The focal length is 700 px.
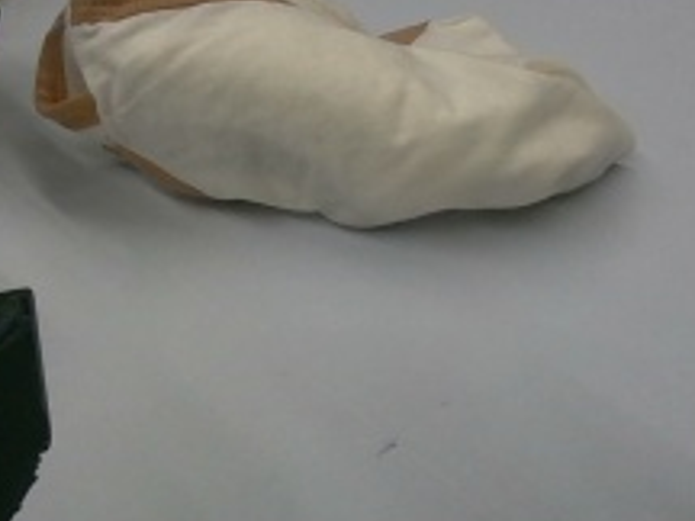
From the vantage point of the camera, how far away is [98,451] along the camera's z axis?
0.175 meters

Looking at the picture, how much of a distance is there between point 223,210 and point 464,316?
3.61 inches

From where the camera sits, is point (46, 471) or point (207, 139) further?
point (207, 139)

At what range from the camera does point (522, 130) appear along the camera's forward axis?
0.648 feet

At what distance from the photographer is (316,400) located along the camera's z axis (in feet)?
0.593

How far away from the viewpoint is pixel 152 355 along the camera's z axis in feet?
0.642

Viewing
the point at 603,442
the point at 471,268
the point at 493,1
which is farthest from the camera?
the point at 493,1

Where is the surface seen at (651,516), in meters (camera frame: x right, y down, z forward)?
(0.066, 0.056, 0.153)

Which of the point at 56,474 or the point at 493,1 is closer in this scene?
the point at 56,474

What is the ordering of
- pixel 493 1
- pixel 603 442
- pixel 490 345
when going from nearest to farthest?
pixel 603 442 → pixel 490 345 → pixel 493 1

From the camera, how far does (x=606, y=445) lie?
166 mm

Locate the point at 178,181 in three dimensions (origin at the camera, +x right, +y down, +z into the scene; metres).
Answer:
(-0.056, -0.026, 0.231)

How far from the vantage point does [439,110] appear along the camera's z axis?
0.638 ft

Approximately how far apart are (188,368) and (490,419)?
0.082 meters

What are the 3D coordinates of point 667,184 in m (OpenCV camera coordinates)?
(0.103, -0.024, 0.229)

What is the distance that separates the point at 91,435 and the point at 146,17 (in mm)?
120

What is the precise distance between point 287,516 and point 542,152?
121mm

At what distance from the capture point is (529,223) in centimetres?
22.2

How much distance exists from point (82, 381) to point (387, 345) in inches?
3.35

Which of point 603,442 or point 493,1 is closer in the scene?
point 603,442

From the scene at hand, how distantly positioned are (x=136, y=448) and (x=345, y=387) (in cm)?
5.5

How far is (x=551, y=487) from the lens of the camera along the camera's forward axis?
160mm

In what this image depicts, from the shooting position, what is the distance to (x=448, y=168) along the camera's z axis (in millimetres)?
199
